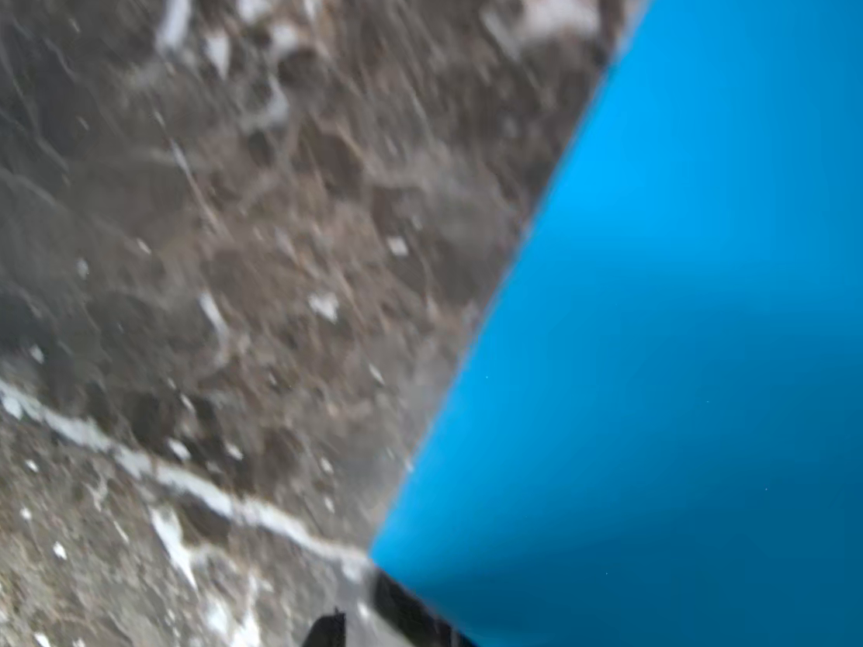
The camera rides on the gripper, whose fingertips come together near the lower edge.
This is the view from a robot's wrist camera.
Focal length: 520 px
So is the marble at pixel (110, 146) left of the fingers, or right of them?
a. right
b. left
b.
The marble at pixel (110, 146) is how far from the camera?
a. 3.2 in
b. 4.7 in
b.
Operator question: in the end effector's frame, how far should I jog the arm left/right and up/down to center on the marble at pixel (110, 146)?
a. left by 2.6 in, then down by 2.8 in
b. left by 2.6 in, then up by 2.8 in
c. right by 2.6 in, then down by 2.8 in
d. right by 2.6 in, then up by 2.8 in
b.
